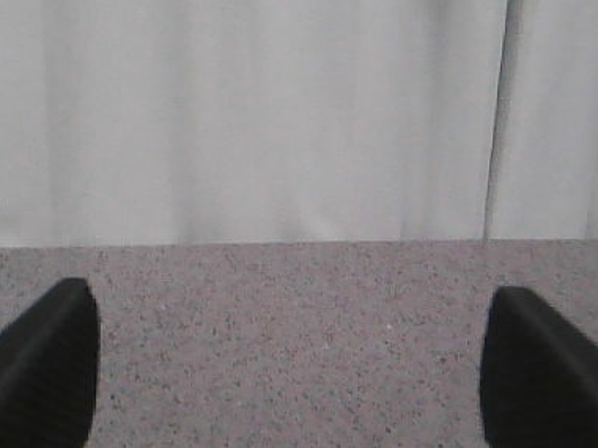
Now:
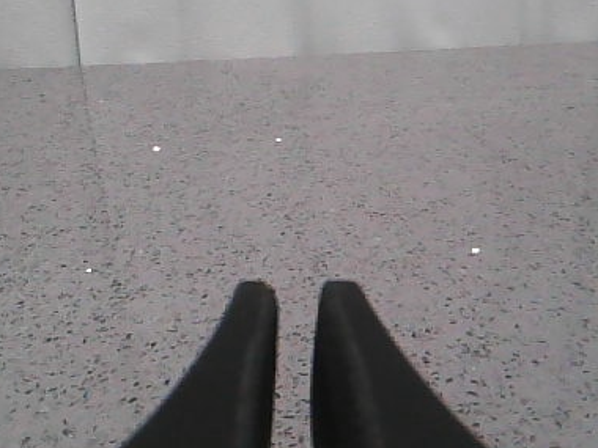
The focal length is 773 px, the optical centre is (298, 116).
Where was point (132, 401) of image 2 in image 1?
out of view
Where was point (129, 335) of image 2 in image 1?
out of view
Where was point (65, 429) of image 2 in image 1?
out of view
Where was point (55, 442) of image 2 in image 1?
out of view
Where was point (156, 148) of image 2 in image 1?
hidden
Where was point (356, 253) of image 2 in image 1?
out of view
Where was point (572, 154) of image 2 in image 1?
out of view
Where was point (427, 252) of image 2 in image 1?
out of view
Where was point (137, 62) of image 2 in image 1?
[3, 243]
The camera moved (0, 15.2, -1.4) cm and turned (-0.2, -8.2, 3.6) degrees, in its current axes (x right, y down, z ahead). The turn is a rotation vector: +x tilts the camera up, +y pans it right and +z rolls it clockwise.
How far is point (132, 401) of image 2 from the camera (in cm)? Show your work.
In image 1: out of view, so can't triangulate
Depth ~ 25.2 cm
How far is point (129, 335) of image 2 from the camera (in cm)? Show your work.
In image 1: out of view, so can't triangulate
Depth ~ 28.7 cm
